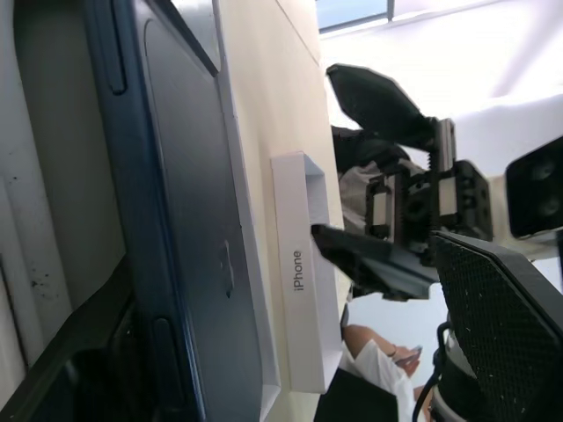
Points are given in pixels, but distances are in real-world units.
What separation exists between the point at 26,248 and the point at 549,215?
18.3 centimetres

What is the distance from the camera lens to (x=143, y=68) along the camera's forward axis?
0.200 feet

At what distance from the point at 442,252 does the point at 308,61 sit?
0.447m

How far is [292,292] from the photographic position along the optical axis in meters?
0.272

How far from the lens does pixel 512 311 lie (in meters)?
0.065

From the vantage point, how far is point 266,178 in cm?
26.4

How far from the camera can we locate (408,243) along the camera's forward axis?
0.573 feet

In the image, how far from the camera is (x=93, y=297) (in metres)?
0.064

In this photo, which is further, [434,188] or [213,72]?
[434,188]

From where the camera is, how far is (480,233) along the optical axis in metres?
0.162

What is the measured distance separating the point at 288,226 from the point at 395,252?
14.3 cm

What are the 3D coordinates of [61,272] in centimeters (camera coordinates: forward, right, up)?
(7.9, -5.1, -1.4)

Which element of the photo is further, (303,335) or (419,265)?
(303,335)

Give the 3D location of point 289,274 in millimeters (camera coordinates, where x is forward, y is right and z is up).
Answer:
(273, 6, -49)

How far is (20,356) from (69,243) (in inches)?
1.00

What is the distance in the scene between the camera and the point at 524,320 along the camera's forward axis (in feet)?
0.204

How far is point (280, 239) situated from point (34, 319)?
0.692 feet

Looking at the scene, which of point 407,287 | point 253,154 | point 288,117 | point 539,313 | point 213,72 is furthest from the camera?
point 288,117

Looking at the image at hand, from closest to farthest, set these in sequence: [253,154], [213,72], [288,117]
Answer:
[213,72], [253,154], [288,117]

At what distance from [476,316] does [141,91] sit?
8.3cm

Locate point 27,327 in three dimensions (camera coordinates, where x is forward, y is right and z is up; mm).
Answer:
(70, -52, -24)

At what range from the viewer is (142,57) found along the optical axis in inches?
2.40
